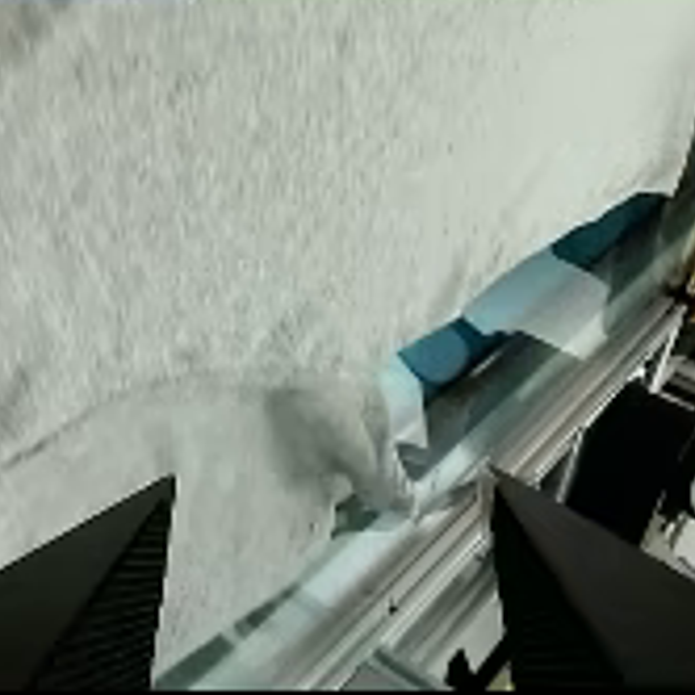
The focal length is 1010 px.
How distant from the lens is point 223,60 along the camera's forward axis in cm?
26.5

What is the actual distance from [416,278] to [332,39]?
148 millimetres

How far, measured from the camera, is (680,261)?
3.032 ft

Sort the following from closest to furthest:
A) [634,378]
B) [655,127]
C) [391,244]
[391,244], [655,127], [634,378]

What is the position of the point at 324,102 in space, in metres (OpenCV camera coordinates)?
(-0.007, -0.076, 0.313)

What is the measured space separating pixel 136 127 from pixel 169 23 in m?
0.03

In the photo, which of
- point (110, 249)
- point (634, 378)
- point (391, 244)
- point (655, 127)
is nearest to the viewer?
point (110, 249)

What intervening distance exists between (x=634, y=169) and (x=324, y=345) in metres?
0.33

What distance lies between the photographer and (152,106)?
0.25m

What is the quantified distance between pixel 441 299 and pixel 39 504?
0.758 ft

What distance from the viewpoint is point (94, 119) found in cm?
23.7

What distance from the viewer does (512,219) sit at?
19.49 inches

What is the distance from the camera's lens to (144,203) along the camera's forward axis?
265 mm

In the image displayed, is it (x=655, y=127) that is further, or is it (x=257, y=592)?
(x=655, y=127)

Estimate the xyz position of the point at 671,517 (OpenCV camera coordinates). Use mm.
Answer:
(264, 139, 825)

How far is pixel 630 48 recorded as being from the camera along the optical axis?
0.52m

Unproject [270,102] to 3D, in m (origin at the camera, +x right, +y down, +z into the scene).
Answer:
(-0.022, -0.071, 0.290)

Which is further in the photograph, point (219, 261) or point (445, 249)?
point (445, 249)

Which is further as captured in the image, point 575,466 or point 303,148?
point 575,466

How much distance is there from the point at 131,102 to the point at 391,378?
0.28m

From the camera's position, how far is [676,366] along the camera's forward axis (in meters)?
1.14

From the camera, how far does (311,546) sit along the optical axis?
46.9 centimetres

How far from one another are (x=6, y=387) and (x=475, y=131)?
0.23m
